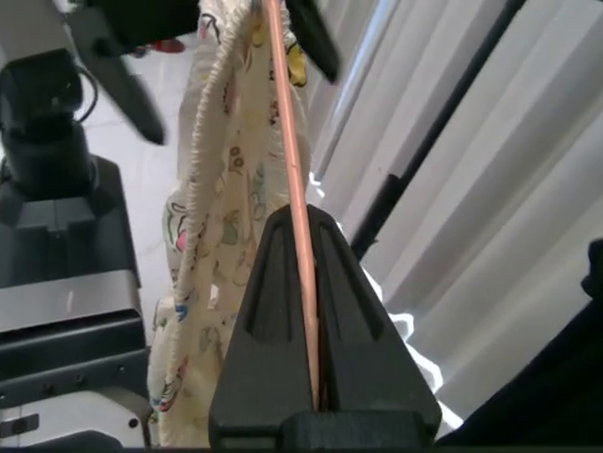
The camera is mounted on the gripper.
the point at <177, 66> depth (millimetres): 2683
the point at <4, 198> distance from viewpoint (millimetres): 416
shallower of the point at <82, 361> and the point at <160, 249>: point at <82, 361>
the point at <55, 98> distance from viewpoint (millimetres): 377
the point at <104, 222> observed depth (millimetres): 442
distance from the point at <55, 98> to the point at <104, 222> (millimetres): 138
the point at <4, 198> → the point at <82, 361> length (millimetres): 212
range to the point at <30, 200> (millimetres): 422
